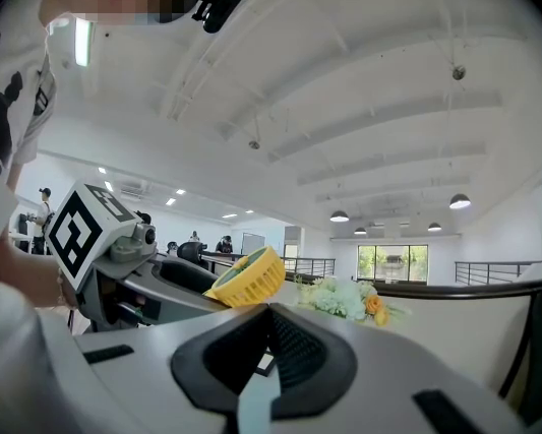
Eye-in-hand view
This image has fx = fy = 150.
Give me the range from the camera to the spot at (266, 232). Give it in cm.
I'd say 545.1 cm.
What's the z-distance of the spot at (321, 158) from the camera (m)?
I'd say 3.922 m.
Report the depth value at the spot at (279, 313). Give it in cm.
Somewhere near 8.8 cm.
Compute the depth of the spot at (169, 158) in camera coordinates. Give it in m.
It's about 2.444 m away.
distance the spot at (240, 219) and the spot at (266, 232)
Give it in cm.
Best guess: 106.6 cm.
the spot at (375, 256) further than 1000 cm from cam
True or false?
False.
